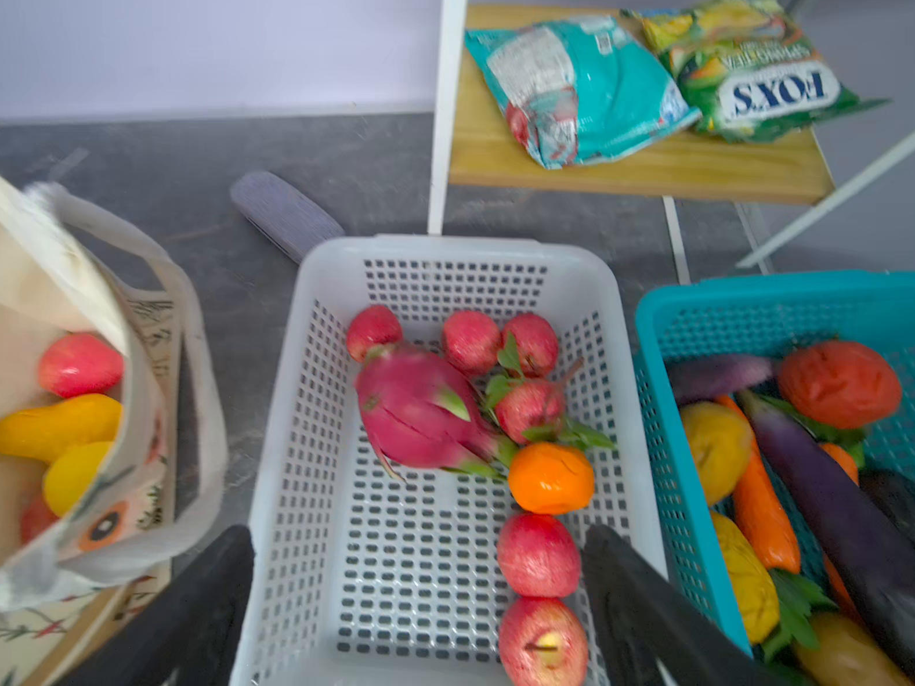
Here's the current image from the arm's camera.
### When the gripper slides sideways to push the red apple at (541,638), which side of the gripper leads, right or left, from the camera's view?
right

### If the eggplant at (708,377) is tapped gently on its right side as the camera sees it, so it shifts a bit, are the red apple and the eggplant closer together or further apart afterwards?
closer together

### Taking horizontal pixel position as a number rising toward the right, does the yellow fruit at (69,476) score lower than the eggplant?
yes

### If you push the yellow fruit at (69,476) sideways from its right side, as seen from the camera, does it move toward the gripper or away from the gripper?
away from the gripper

